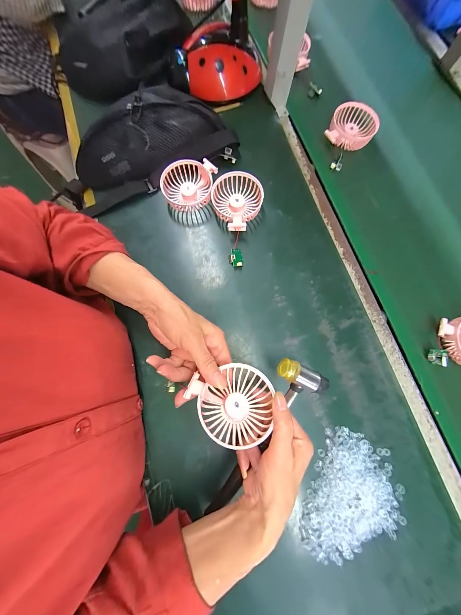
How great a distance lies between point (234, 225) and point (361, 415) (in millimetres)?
362

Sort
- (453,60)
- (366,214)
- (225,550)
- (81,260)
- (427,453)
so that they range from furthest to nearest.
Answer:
1. (453,60)
2. (366,214)
3. (427,453)
4. (81,260)
5. (225,550)

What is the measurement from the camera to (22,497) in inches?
6.25

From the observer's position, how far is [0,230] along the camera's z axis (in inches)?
8.26

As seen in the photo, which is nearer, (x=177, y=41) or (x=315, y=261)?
(x=315, y=261)

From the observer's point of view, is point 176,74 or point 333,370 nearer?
point 333,370

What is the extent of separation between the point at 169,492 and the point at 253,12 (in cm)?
102.3

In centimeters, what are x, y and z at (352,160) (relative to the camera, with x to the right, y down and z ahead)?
(24.3, -29.3, 42.0)

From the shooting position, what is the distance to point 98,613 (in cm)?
19.0

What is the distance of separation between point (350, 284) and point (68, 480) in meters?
0.441

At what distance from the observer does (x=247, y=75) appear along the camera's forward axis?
0.421 m

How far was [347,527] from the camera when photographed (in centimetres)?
28.4

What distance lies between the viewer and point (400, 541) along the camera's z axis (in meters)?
0.290

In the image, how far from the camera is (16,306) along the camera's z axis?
0.618 ft

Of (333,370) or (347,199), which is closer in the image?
(333,370)

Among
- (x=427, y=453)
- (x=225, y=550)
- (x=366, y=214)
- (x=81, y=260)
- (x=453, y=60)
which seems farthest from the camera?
(x=453, y=60)

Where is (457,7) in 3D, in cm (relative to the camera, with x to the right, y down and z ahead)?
(50.6, -66.7, 46.9)

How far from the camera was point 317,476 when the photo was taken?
1.000 ft

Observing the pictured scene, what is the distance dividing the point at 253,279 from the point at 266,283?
22mm

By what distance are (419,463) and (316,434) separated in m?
0.153

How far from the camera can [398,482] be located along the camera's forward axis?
0.993 ft

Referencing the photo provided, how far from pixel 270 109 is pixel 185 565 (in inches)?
27.38

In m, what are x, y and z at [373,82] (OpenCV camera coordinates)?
(0.365, -0.573, 0.537)
